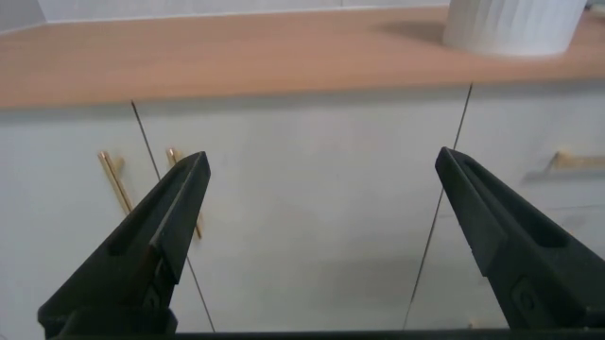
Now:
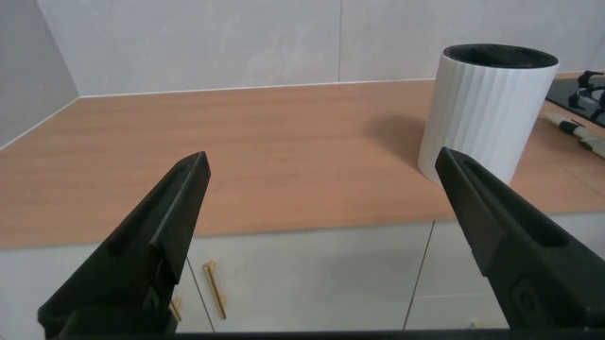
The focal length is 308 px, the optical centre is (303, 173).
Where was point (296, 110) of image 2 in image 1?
[293, 22]
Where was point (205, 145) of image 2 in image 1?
[182, 39]
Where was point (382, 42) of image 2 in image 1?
out of view
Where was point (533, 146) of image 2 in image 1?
[585, 31]
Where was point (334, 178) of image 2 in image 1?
[339, 52]
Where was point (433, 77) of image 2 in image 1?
[448, 5]
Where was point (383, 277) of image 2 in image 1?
[402, 182]
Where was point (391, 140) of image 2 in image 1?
[408, 32]
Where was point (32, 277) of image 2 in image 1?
out of view
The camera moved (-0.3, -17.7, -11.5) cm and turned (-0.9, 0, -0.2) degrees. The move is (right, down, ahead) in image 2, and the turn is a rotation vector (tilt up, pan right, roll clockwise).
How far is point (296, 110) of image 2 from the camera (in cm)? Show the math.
Same point in image 1: (293, 22)
Lens distortion: small
Without the rotation = (293, 22) rotated by (0.9, 0, 0.2) degrees = (293, 16)
Parallax in y = 16 - 110 = -94 px
Pixels from centre = 16 - 173 = -157 px
Depth = (focal length × move down - pixels from centre × move ahead) / parallax = (308 × (-17.7) - (-157) × (-11.5)) / (-94) = (-5451.6 - 1805.5) / (-94) = -7257.1 / (-94) = 77.2 cm
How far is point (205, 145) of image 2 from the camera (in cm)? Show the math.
Same point in image 1: (182, 39)
Lens distortion: small
Without the rotation = (182, 39) rotated by (0.9, 0, 0.2) degrees = (182, 33)
Parallax in y = 33 - 145 = -112 px
Pixels from centre = 33 - 173 = -140 px
Depth = (focal length × move down - pixels from centre × move ahead) / parallax = (308 × (-17.7) - (-140) × (-11.5)) / (-112) = (-5451.6 - 1610) / (-112) = -7061.6 / (-112) = 63.1 cm
